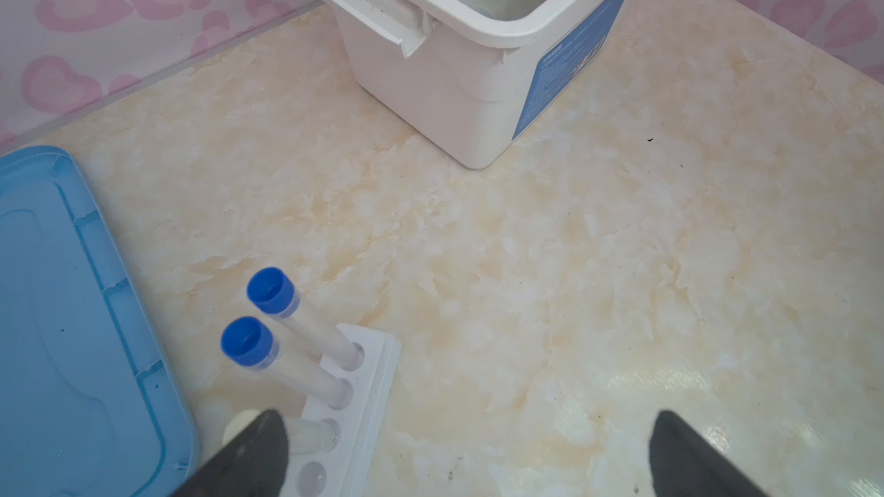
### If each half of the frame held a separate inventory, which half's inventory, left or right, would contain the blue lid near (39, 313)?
left

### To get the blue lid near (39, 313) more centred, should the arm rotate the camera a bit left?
yes

